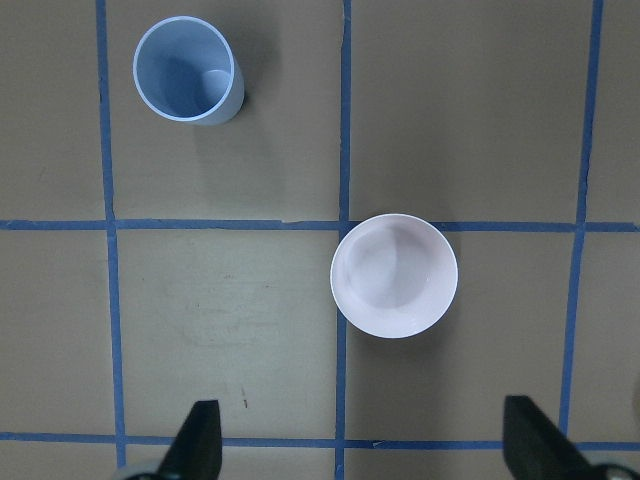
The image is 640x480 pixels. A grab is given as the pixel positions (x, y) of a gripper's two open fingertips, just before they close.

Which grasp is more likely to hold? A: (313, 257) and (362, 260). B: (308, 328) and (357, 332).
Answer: A

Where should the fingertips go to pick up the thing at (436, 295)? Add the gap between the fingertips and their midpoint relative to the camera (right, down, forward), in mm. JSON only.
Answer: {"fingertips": [[413, 278], [461, 289]], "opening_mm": 50, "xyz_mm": [115, 46, 471]}

